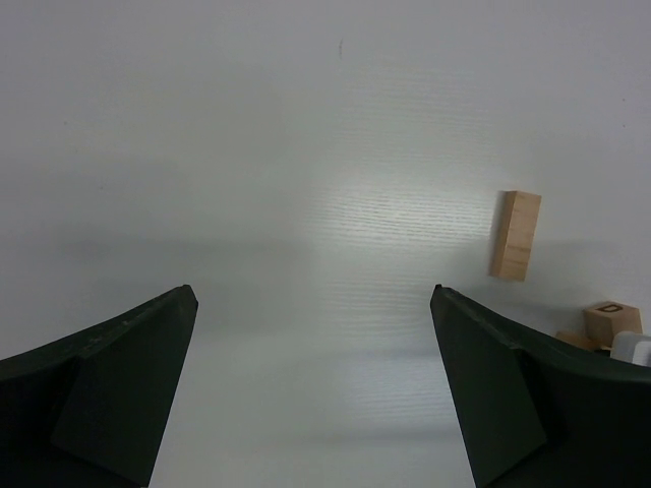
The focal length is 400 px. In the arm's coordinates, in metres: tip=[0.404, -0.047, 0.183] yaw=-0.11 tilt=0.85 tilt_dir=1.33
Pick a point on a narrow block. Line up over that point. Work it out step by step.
Narrow block: at (521, 208)
Where the gripper would land: (288, 261)
Error right in the picture: about 0.195 m
Error up in the picture: about 0.043 m
Picture right, in the arm's axes = (cos(yaw), sin(yaw)) = (cos(-0.11), sin(-0.11)) = (0.994, -0.110)
Picture up, in the arm's axes = (-sin(yaw), cos(yaw)) = (0.110, 0.994)
Move = error right * picture right + error up * picture up = 0.195 * (0.994, -0.110) + 0.043 * (0.110, 0.994) = (0.199, 0.021) m
Goal = tip + move = (0.404, -0.047) + (0.199, 0.021) = (0.603, -0.026) m
Length of the move = sqrt(0.199^2 + 0.021^2) = 0.200 m
Lined up before moving (within 0.02 m)? 0.200 >= 0.02, so no
